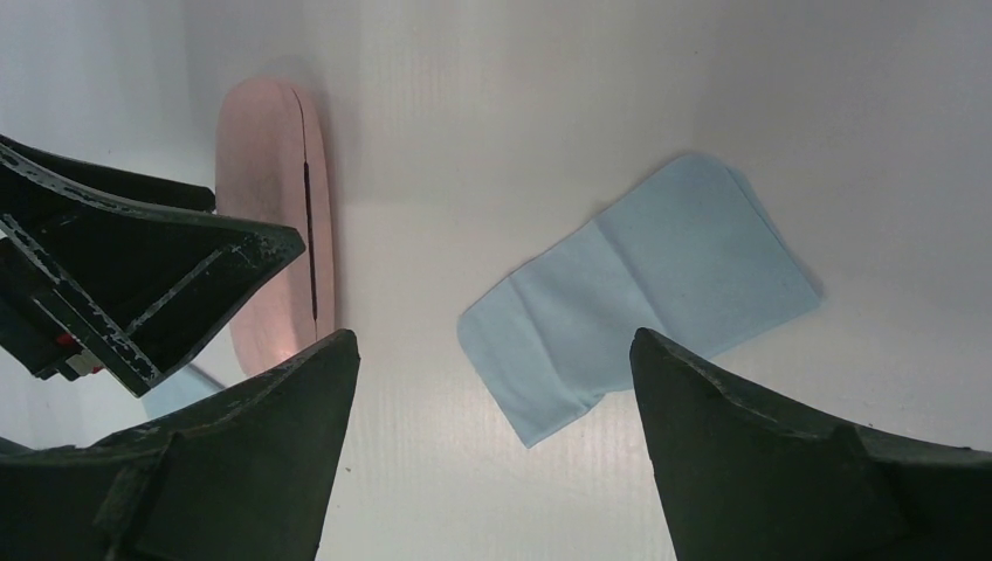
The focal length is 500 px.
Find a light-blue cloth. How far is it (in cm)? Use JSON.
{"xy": [676, 265], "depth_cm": 18.6}
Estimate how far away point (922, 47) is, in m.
0.148
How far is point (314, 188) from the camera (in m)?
0.244
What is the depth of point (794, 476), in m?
0.069
